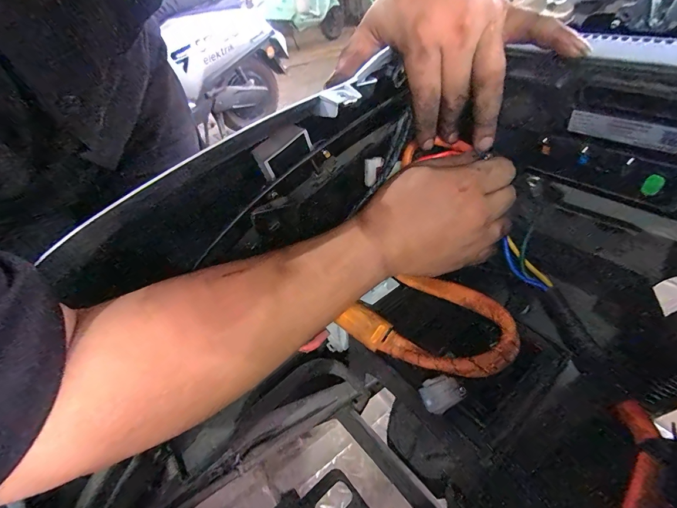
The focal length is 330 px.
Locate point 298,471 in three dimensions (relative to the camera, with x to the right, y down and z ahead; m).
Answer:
(-0.087, 0.478, 0.718)

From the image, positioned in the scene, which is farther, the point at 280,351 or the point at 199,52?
the point at 199,52

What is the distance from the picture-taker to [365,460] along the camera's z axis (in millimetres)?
719

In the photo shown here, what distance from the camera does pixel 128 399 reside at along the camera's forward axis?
16.1 centimetres

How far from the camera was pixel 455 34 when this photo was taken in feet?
0.716

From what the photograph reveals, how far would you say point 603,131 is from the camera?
8.39 inches

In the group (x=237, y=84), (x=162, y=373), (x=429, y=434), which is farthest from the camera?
(x=237, y=84)

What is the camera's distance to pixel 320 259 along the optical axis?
23.2 cm

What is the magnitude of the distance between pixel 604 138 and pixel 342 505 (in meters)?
0.739

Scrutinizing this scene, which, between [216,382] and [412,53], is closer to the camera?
[216,382]

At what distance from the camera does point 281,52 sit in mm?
2004

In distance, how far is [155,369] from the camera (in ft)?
0.560

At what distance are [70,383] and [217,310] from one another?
0.074 meters

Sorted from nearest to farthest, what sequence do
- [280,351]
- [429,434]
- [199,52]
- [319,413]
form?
[280,351] → [429,434] → [319,413] → [199,52]

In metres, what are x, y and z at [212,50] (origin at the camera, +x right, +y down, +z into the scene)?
(-0.644, -1.035, 1.668)

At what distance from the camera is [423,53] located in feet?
0.730

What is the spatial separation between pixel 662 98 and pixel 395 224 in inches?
6.51

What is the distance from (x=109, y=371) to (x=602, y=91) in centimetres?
32.1

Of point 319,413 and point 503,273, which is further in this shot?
point 319,413

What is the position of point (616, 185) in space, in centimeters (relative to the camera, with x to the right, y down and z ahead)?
(20.5, -5.1, 24.1)

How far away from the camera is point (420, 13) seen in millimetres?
215

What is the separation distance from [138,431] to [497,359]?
216 mm

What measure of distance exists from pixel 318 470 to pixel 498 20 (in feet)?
2.684
